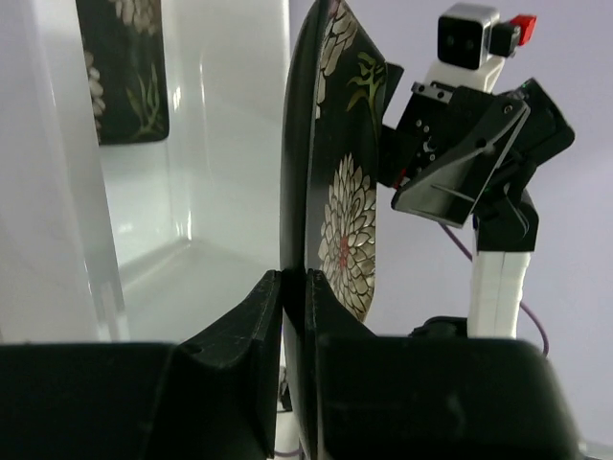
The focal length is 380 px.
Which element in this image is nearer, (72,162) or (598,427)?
(72,162)

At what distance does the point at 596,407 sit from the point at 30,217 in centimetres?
103.7

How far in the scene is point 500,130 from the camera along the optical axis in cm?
25.8

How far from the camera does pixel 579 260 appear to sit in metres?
0.713

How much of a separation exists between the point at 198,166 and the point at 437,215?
329 millimetres

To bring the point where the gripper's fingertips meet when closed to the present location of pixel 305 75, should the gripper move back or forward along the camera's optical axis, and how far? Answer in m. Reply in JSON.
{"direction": "back", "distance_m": 0.023}

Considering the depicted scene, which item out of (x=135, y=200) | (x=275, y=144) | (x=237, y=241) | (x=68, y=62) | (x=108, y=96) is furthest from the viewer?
(x=237, y=241)

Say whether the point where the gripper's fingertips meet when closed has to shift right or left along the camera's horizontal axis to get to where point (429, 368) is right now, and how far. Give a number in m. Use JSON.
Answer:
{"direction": "right", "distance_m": 0.016}

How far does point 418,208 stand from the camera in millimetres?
261

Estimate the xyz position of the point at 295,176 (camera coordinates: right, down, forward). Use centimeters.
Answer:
(-0.5, -2.0, 13.0)

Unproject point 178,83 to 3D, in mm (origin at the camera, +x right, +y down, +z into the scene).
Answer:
(-161, -186, 457)

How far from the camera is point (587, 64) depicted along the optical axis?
622 millimetres

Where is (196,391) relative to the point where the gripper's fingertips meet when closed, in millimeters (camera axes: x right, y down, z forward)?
(-8, 3, -104)

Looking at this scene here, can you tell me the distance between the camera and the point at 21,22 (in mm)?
162

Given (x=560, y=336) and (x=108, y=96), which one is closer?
(x=108, y=96)

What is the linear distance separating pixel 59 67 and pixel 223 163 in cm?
31.8

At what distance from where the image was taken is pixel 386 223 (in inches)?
33.06

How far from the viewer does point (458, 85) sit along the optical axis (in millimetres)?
313

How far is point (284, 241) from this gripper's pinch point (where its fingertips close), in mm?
20

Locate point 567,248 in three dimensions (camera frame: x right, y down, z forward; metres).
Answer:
(0.497, 0.027, 0.712)

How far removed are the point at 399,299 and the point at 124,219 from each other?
659 millimetres

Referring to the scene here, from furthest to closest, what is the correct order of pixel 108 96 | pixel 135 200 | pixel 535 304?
pixel 535 304 > pixel 135 200 > pixel 108 96

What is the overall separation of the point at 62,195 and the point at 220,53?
0.332 metres

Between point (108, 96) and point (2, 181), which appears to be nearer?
point (2, 181)

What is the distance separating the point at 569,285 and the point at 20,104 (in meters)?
0.872

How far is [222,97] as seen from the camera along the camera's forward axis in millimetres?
459

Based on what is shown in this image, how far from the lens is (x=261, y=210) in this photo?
1.598 ft
